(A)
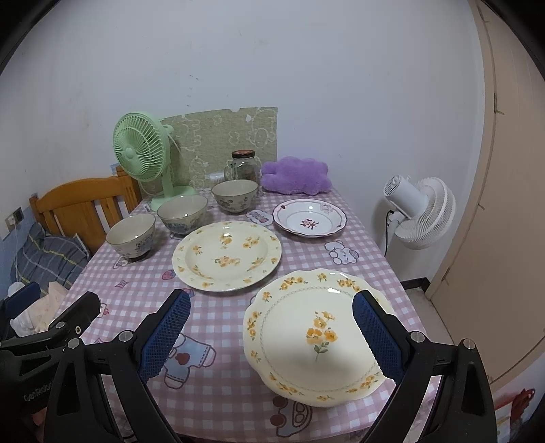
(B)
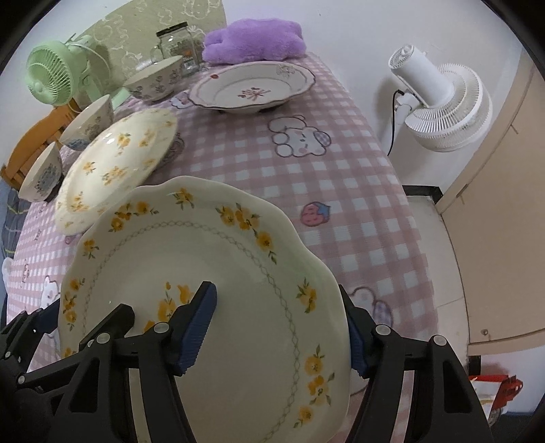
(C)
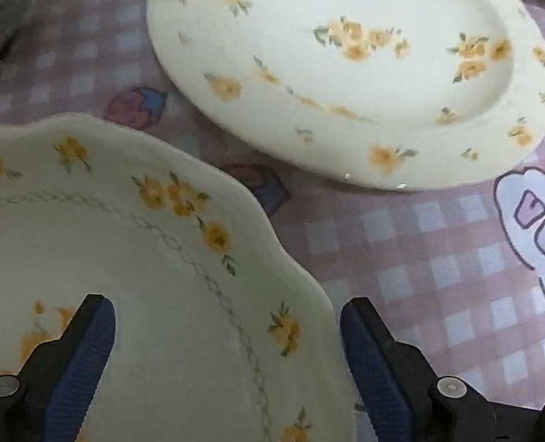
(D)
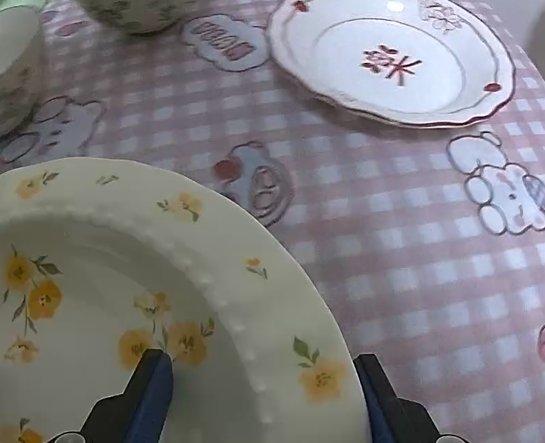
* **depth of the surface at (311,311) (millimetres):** 107
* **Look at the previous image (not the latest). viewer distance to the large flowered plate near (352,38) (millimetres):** 196
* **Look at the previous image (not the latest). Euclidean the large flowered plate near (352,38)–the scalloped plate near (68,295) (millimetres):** 177
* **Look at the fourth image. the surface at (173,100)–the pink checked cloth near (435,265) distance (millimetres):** 202
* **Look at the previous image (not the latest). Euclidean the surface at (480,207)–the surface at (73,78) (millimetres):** 206
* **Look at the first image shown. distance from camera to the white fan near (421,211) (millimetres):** 588
